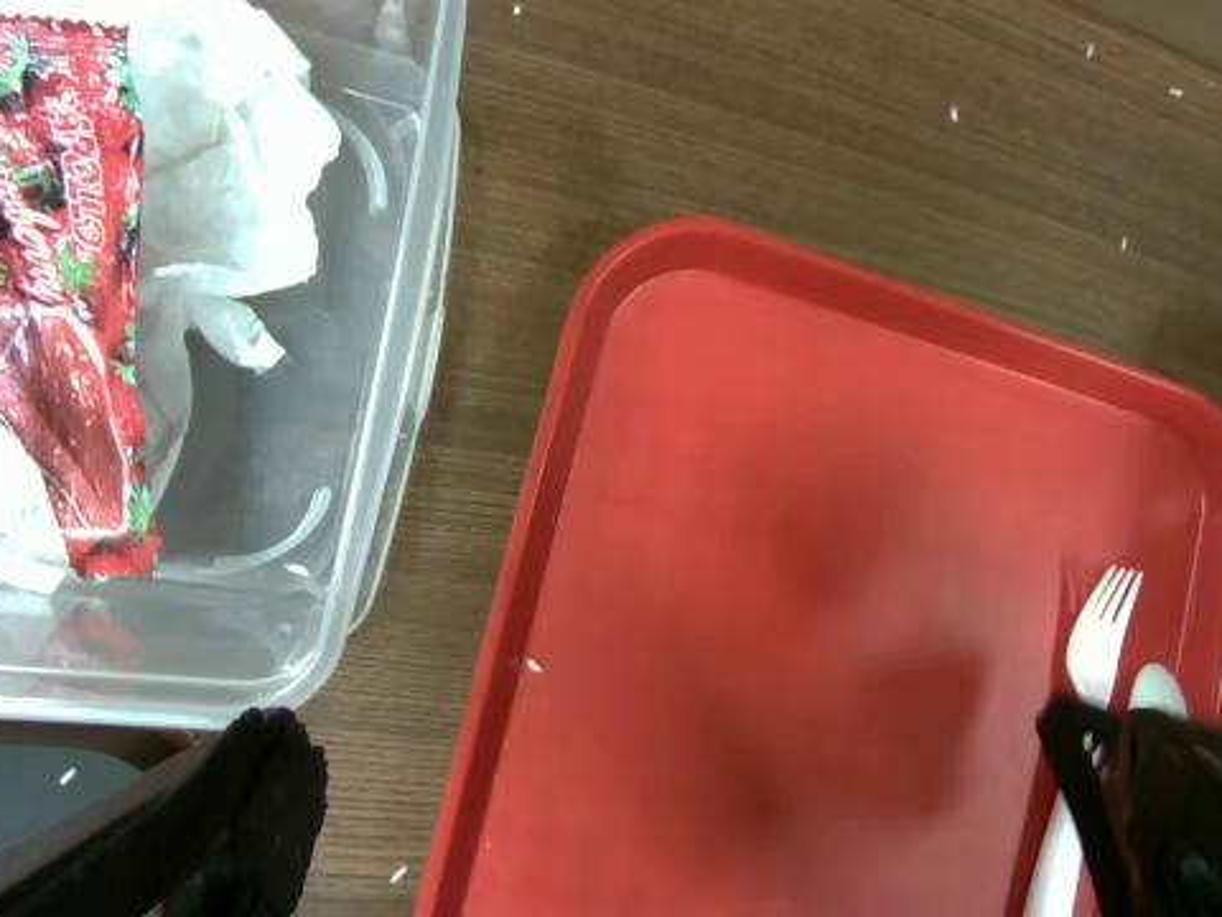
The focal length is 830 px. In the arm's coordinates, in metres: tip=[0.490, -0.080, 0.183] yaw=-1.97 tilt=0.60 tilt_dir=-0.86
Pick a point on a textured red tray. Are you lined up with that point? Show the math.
Textured red tray: pixel (854, 475)
Going straight down, the gripper lands at: (548, 600)
Offset right in the image ≈ 0.111 m
Offset up in the image ≈ 0.045 m
Image right, in the arm's axes = (cos(yaw), sin(yaw)) = (cos(-1.97), sin(-1.97)) = (-0.389, -0.921)
Image up, in the arm's axes = (-sin(yaw), cos(yaw)) = (0.921, -0.389)
Move = offset right * image right + offset up * image up = 0.111 * (-0.389, -0.921) + 0.045 * (0.921, -0.389) = (-0.002, -0.120) m
Target = tip + move = (0.490, -0.080) + (-0.002, -0.120) = (0.488, -0.200) m
Length of the move = sqrt((-0.002)^2 + (-0.120)^2) = 0.120 m
Lined up (within 0.02 m)? 0.120 >= 0.02, so no
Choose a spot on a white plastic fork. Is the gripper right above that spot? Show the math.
White plastic fork: pixel (1108, 610)
Going straight down, the gripper lands at: (548, 600)
Offset right in the image ≈ 0.227 m
Offset up in the image ≈ -0.008 m
Image right, in the arm's axes = (cos(yaw), sin(yaw)) = (cos(-1.97), sin(-1.97)) = (-0.389, -0.921)
Image up, in the arm's axes = (-sin(yaw), cos(yaw)) = (0.921, -0.389)
Move = offset right * image right + offset up * image up = 0.227 * (-0.389, -0.921) + (-0.008) * (0.921, -0.389) = (-0.096, -0.206) m
Target = tip + move = (0.490, -0.080) + (-0.096, -0.206) = (0.394, -0.286) m
Length of the move = sqrt((-0.096)^2 + (-0.206)^2) = 0.227 m
Lined up (within 0.02 m)? 0.227 >= 0.02, so no
